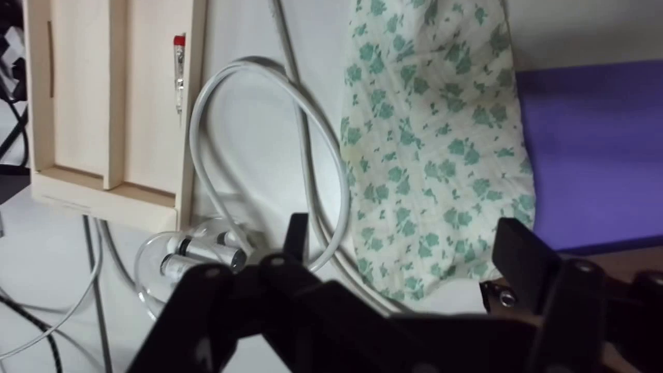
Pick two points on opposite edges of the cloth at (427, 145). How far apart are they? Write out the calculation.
Real size ≈ 15.3 cm
Edge pixels: (342, 156), (523, 134)
Size in pixels = √((523 - 342)² + (156 - 134)²) = 182 px
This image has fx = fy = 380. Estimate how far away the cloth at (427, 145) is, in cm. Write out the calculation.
Distance = focal length · real size / size in pixels = 380 · 15.3 / 182 = 31.9 cm
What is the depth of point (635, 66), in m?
0.28
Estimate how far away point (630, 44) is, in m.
0.27
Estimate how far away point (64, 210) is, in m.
0.48
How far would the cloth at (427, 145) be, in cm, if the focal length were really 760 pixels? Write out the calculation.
Distance = focal length · real size / size in pixels = 760 · 15.3 / 182 = 63.9 cm
